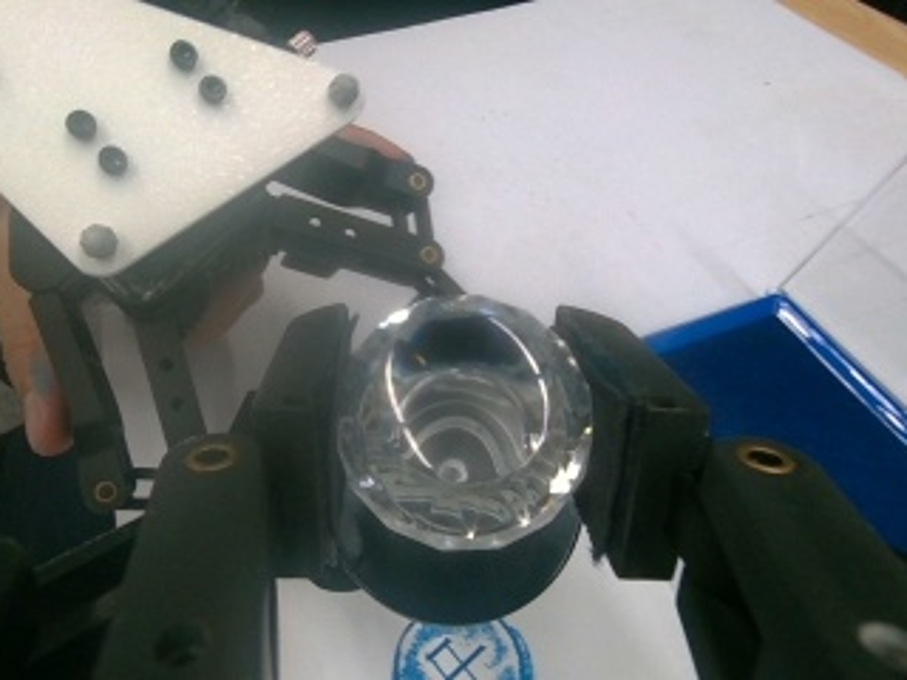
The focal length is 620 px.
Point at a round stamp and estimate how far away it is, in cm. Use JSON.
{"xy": [446, 653], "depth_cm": 19.1}
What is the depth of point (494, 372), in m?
0.087
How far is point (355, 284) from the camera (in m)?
0.290
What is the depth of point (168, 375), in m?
0.155
